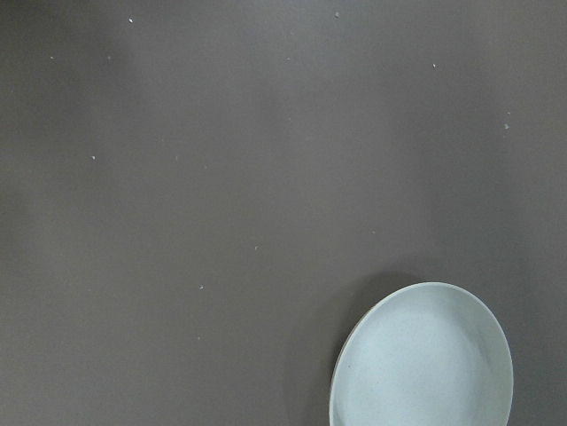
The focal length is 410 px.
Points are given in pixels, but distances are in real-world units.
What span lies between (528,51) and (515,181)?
14.9 cm

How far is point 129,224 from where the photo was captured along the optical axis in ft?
1.029

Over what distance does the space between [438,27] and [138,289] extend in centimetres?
37.9

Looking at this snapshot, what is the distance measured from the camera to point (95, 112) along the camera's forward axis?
1.010 ft

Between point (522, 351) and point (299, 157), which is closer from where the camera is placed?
point (299, 157)

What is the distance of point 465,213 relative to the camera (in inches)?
16.66

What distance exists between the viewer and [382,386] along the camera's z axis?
381mm

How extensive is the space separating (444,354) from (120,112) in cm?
36.5

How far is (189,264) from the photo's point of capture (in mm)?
328

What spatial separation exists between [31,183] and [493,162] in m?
0.428

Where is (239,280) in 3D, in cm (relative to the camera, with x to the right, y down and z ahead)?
(-3.7, 5.4, 34.1)

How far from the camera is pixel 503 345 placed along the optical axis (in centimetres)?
40.1

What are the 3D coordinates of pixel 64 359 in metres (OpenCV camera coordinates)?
(-0.158, 0.104, 0.296)

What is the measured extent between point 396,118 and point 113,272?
0.940 ft

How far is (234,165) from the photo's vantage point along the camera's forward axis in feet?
1.124

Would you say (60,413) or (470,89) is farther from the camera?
(470,89)

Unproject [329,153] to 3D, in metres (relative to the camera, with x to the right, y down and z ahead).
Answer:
(0.041, -0.055, 0.372)

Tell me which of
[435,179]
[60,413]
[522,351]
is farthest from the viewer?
[522,351]

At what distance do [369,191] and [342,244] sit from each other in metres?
0.057

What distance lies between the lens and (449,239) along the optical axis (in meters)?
0.415

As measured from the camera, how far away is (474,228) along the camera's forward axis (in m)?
0.427

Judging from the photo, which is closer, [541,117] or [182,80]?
[182,80]

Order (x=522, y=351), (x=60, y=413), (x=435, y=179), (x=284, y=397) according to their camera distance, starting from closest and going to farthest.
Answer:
(x=60, y=413)
(x=284, y=397)
(x=435, y=179)
(x=522, y=351)
